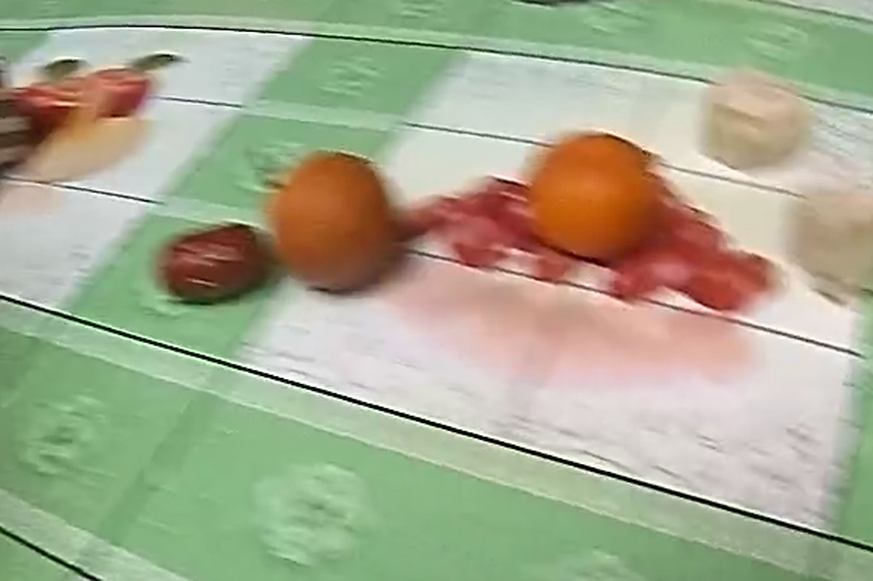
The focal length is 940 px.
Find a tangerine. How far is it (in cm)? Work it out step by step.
Pixel: (594, 182)
Edges: (532, 174), (661, 217)
Span in the image = √((661 − 532)² + (217 − 174)²) = 136 px
Actual span ≈ 3.1 cm
Distance from the camera = focal length × actual span ÷ span in the image = 940 × 3.1 ÷ 136 = 21.4 cm
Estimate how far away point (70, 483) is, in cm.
20.1
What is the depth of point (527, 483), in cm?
18.3
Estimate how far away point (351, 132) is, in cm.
27.1
